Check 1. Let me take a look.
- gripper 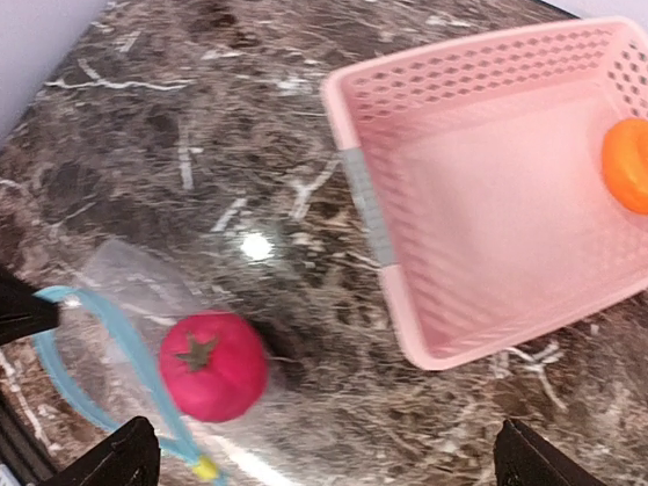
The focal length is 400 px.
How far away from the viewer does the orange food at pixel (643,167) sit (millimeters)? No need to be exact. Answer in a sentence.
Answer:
Relative to the camera, the orange food at pixel (643,167) sits at a depth of 233 millimetres.
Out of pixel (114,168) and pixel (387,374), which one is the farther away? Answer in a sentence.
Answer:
Comparing pixel (114,168) with pixel (387,374), the object at greater depth is pixel (114,168).
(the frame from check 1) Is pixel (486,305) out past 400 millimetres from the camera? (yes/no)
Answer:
No.
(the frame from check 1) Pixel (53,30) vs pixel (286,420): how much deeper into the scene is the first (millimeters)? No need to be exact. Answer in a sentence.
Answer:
The depth gap between pixel (286,420) and the farther pixel (53,30) is 171 millimetres.
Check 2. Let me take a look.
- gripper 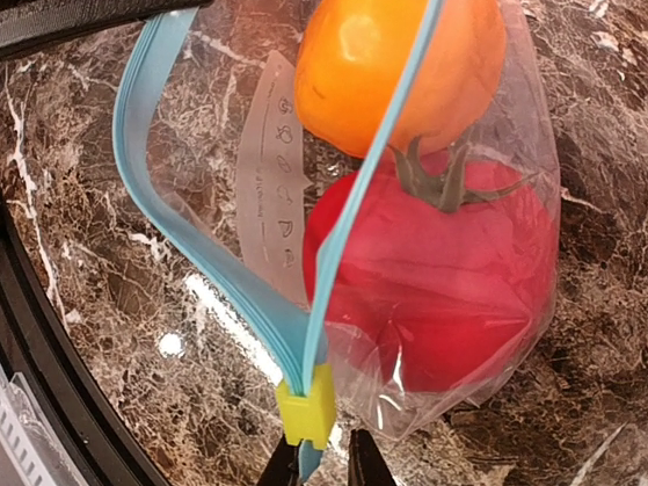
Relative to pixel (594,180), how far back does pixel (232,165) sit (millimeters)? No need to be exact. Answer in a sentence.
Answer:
Along the optical axis, pixel (232,165) is offset behind pixel (594,180) by 42 millimetres.
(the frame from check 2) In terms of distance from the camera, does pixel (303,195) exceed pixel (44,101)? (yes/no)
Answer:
No.
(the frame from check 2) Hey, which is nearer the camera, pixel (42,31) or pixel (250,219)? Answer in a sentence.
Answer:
Out of pixel (42,31) and pixel (250,219), closest to the camera is pixel (42,31).
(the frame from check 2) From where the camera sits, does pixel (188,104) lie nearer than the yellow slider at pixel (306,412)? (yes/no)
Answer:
No.
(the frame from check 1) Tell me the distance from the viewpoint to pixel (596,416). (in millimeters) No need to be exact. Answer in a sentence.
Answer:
The depth of pixel (596,416) is 243 millimetres.
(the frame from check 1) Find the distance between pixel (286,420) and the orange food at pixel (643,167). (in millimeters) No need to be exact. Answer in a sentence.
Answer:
The orange food at pixel (643,167) lies at a distance from pixel (286,420) of about 342 millimetres.
